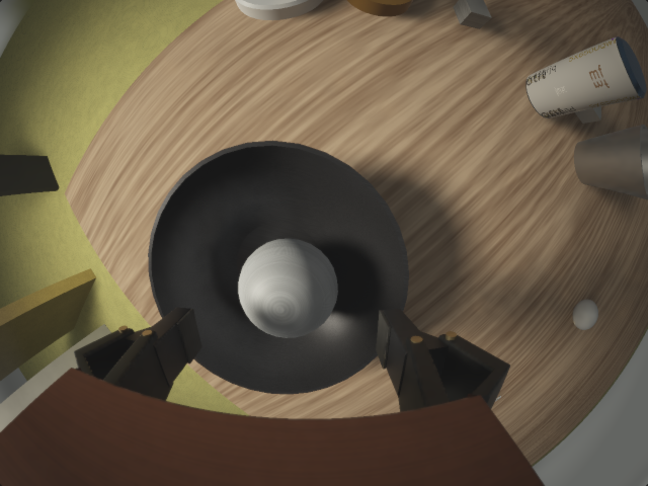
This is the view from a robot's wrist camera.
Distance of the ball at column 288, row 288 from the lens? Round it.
5 in or so.

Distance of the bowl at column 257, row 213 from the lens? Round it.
7 in or so.

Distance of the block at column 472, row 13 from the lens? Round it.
5 in or so.

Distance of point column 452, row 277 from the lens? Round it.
8 in or so.

